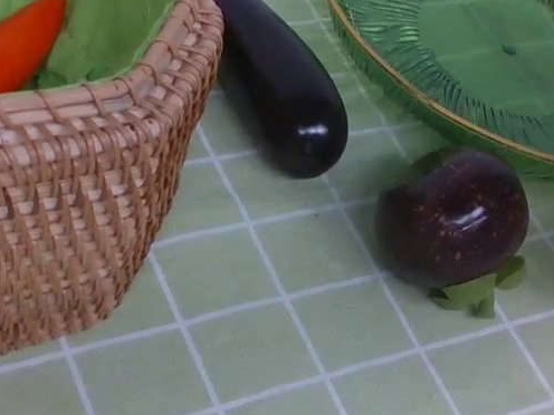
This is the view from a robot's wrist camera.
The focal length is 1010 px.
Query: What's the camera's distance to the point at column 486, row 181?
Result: 422 millimeters
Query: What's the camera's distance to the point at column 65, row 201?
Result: 310 millimeters
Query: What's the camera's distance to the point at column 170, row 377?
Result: 390 millimeters
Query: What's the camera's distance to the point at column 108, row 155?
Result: 305 millimeters
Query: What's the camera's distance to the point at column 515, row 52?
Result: 582 millimeters
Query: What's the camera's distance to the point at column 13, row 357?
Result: 375 millimeters
